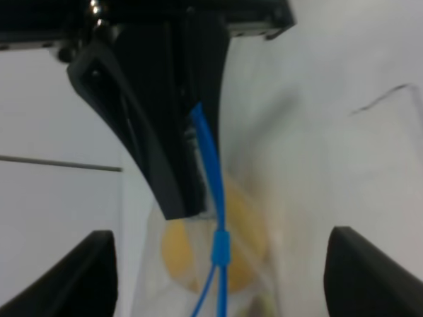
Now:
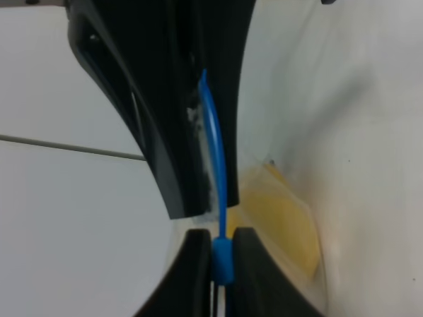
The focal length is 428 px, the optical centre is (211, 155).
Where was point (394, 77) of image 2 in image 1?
[318, 96]
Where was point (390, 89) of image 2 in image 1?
[315, 105]
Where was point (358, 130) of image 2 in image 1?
[292, 139]
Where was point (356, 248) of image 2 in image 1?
[296, 236]
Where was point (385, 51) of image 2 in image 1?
[310, 74]
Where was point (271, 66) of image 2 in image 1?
hidden
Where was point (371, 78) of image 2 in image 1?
[300, 96]
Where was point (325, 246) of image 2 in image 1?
[270, 235]
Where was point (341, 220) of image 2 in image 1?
[282, 213]
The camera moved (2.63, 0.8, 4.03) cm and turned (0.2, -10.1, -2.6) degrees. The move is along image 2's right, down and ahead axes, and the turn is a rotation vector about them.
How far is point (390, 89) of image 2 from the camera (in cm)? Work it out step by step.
Same point in image 1: (315, 105)
Lens distortion: small
Without the rotation = (315, 105) rotated by (-0.2, 10.1, 2.6) degrees = (402, 110)
Parallax in y = 110 - 89 = 21 px
Pixels from centre = 110 - 155 = -45 px
Depth = (focal length · move down - pixels from centre · move ahead) / parallax = (428 · 0.8 - (-45) · 4.03) / 21 = (342.4 - (-181.35)) / 21 = 523.75 / 21 = 24.9 cm
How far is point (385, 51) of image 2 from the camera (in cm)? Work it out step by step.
Same point in image 1: (310, 74)
Lens distortion: small
Without the rotation = (310, 74) rotated by (-0.2, 10.1, 2.6) degrees = (398, 77)
Parallax in y = 77 - 51 = 26 px
Pixels from centre = 77 - 155 = -78 px
Depth = (focal length · move down - pixels from centre · move ahead) / parallax = (428 · 0.8 - (-78) · 4.03) / 26 = (342.4 - (-314.34)) / 26 = 656.74 / 26 = 25.3 cm
